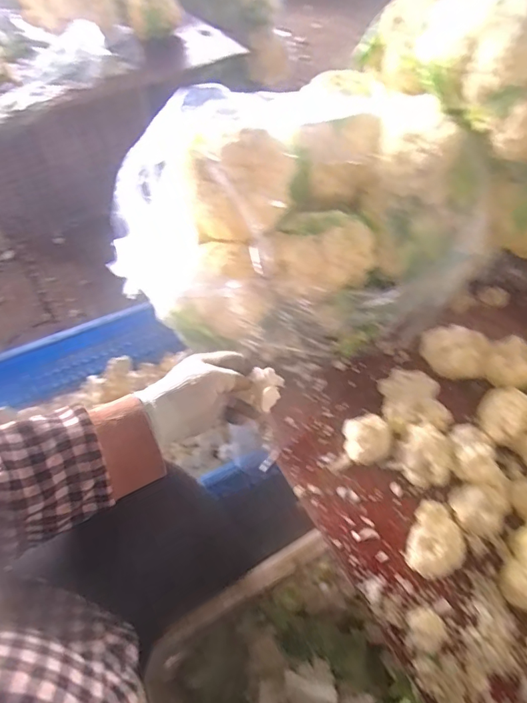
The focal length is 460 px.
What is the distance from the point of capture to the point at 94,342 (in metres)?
0.817

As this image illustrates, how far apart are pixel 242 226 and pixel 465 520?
44.6 centimetres

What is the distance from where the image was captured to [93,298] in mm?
1251

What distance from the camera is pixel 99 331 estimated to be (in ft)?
2.642

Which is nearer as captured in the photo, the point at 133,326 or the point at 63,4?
the point at 133,326

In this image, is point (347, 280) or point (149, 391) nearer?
point (149, 391)

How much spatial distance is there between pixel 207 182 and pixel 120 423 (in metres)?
0.328

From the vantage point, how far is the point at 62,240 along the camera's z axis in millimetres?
1380

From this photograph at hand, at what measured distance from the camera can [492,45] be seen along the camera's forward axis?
442 mm

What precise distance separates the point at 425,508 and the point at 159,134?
56.1 centimetres

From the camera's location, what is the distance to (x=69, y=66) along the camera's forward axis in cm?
107.9

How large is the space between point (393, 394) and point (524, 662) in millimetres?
302

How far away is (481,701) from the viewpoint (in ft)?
1.353

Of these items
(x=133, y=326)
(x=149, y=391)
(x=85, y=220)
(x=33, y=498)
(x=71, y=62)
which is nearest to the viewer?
(x=33, y=498)

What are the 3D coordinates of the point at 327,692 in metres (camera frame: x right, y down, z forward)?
(0.071, 0.378, 0.496)

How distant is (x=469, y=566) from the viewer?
1.579 feet

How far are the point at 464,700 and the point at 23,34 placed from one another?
150.2 centimetres

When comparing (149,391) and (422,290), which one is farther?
(422,290)

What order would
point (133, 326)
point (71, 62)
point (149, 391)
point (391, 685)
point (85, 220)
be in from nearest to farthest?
point (149, 391) → point (391, 685) → point (133, 326) → point (71, 62) → point (85, 220)

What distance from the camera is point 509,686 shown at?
1.368 ft

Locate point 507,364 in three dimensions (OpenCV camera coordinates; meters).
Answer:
(0.310, 0.017, 0.567)

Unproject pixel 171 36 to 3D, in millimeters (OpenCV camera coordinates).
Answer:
(-241, -830, 1230)

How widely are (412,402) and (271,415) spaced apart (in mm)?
180
